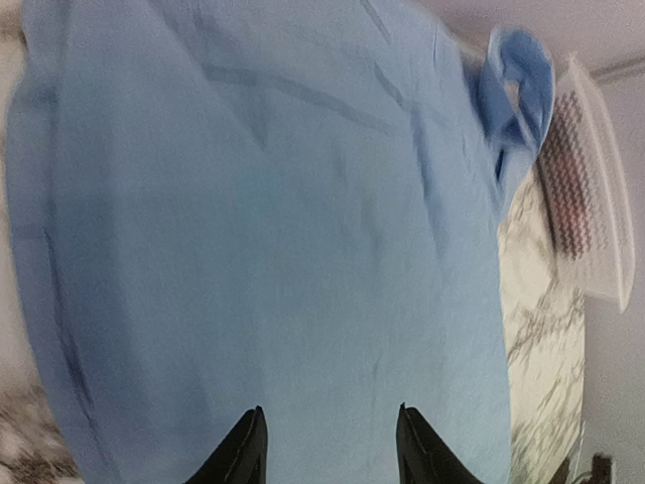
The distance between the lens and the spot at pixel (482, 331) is thirty centimetres.
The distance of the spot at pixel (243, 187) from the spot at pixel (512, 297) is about thirty-one centimetres.
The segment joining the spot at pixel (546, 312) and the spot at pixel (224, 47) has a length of forty-eight centimetres.
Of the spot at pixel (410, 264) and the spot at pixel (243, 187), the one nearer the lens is the spot at pixel (243, 187).
